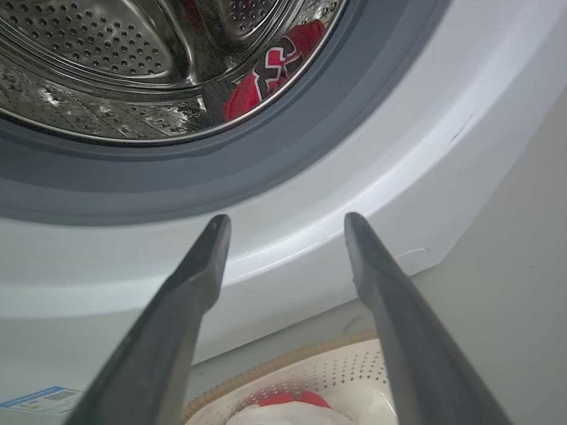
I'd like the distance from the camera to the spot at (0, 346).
25.2 cm.

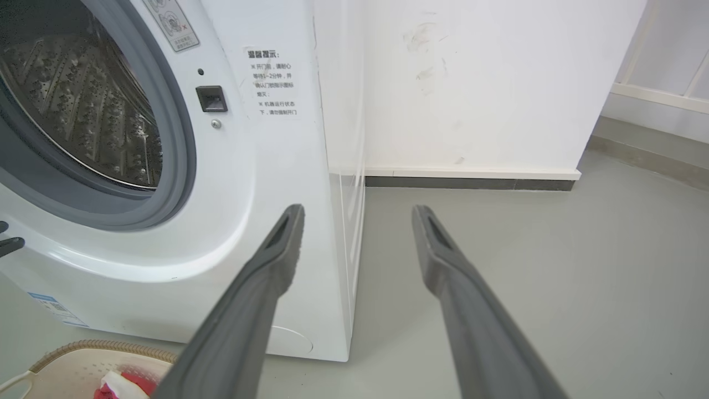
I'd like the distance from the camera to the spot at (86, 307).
47.6 cm.

